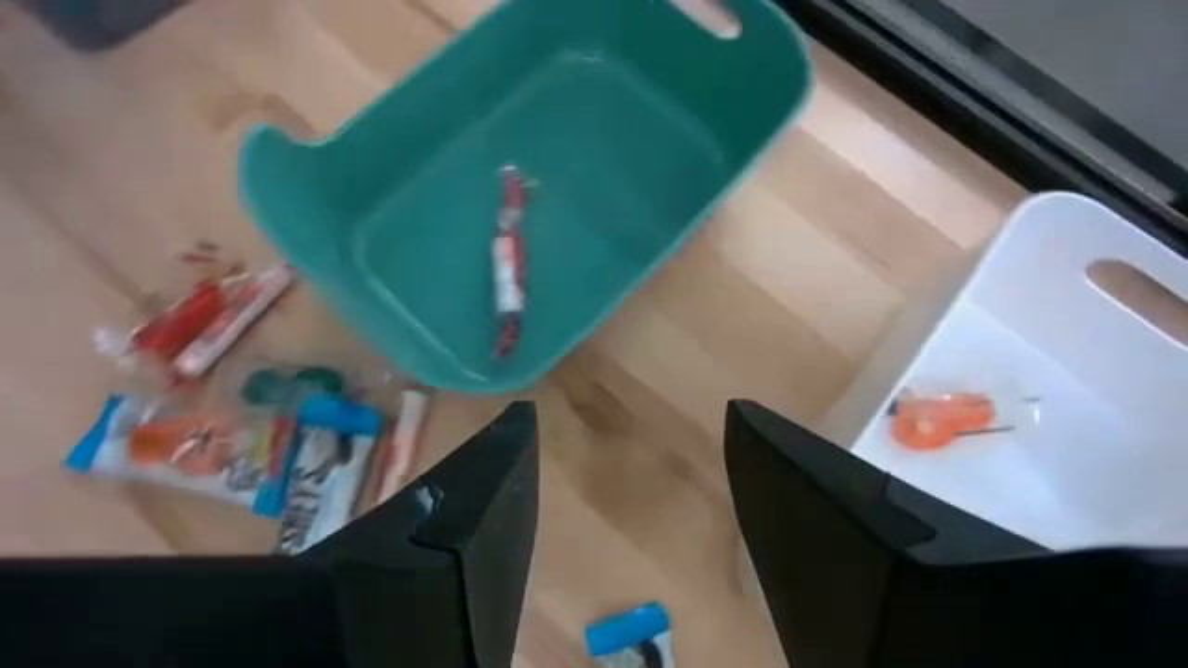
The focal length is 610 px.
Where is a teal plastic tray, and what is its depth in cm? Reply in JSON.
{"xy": [591, 91], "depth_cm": 31.7}
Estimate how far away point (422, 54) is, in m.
0.33
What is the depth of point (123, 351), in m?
0.27
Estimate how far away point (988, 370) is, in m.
0.28
